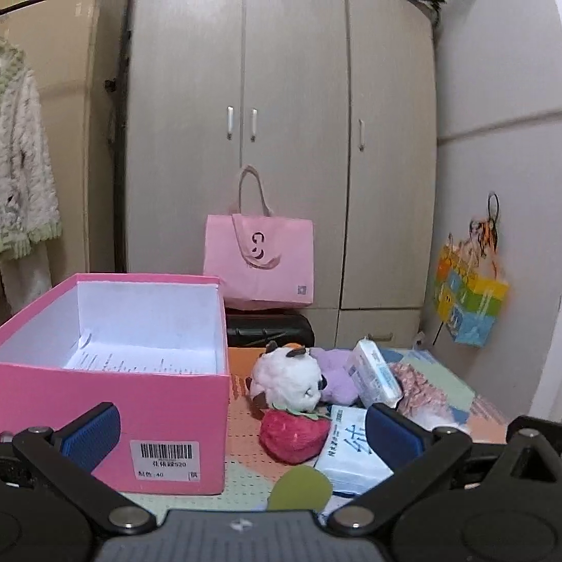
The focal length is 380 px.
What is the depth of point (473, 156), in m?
0.978
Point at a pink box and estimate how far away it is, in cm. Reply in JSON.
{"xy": [46, 397], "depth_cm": 24.0}
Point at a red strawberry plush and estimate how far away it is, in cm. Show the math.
Location: (293, 433)
Endpoints: (259, 433), (324, 444)
Size in the image = √((324 - 259)² + (444 - 433)²) = 66 px
True size ≈ 5.9 cm
Distance = focal length · true size / size in the image = 380 · 5.9 / 66 = 34.0 cm
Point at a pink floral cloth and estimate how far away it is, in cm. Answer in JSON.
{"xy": [421, 389], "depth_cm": 37.4}
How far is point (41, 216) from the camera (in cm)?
104.6
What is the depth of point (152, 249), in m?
1.162
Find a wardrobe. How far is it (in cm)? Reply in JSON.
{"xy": [285, 128], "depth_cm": 108.7}
